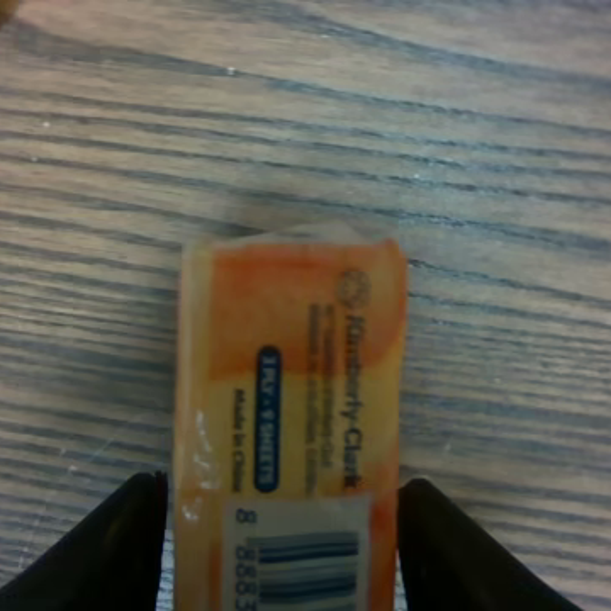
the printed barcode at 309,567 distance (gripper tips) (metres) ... 0.020
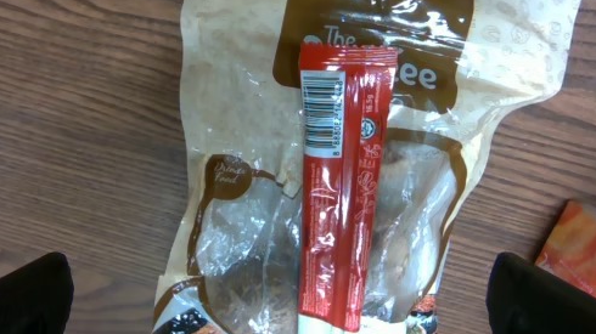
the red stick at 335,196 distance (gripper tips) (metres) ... 0.066
